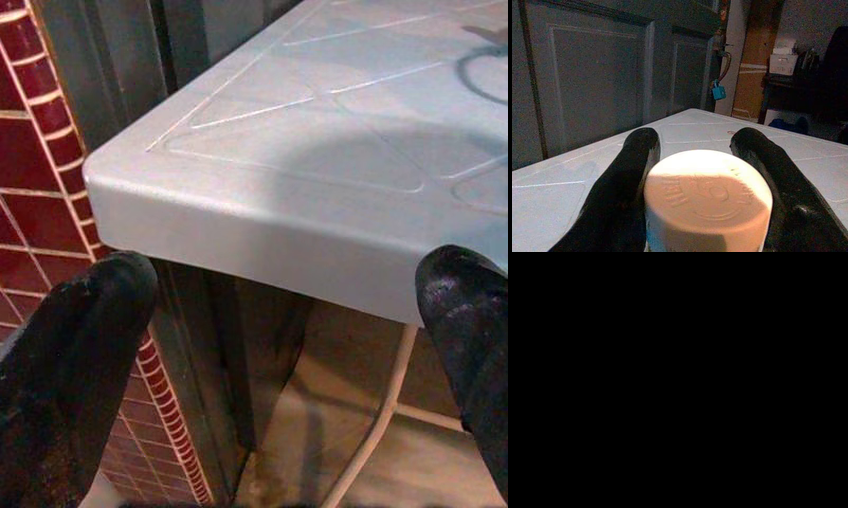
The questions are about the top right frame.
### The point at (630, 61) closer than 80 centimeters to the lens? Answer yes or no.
yes

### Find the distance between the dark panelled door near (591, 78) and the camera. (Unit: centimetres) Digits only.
37.2

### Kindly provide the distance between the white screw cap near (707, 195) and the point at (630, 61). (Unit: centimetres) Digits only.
42.6

